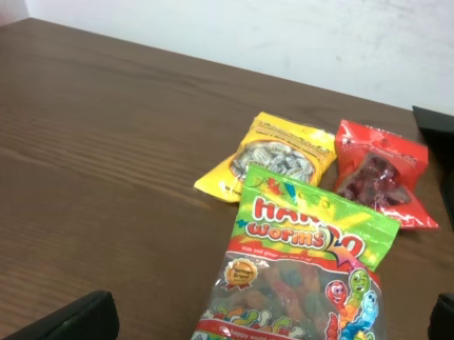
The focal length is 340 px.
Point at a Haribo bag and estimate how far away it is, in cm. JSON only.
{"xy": [291, 325], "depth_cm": 23.2}
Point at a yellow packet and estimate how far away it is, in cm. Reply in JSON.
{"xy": [285, 146], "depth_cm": 37.1}
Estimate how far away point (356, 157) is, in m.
0.377
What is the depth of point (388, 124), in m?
0.535
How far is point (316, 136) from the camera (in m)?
0.420
